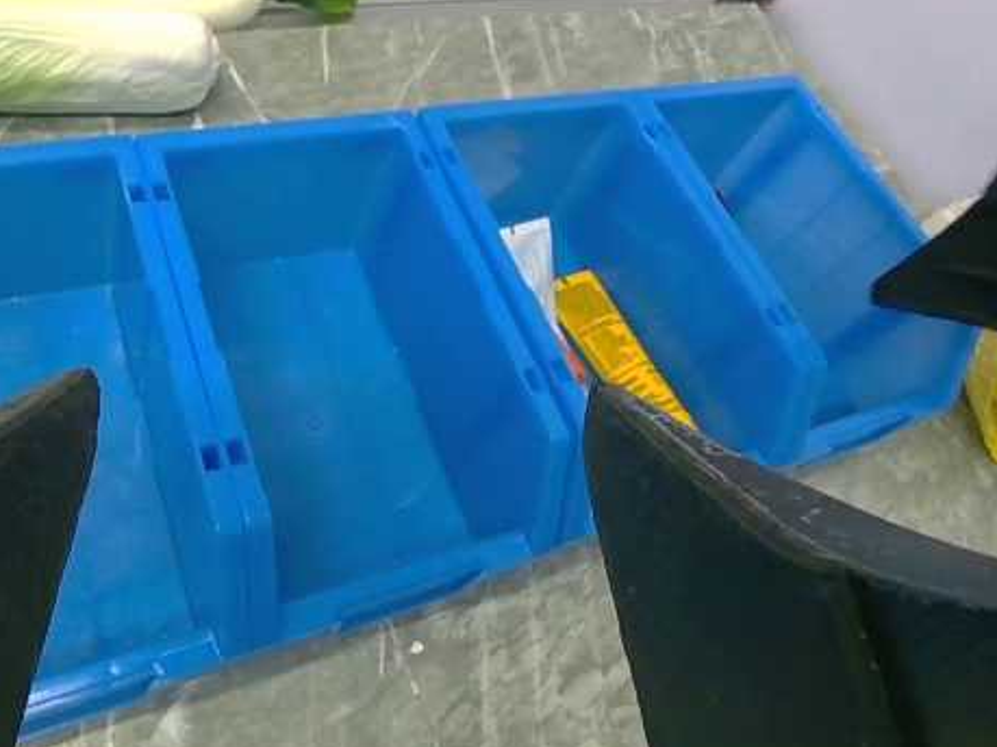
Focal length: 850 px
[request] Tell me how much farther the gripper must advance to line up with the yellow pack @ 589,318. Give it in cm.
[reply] 25.9 cm
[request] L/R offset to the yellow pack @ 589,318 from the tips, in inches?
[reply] right 5.6 in
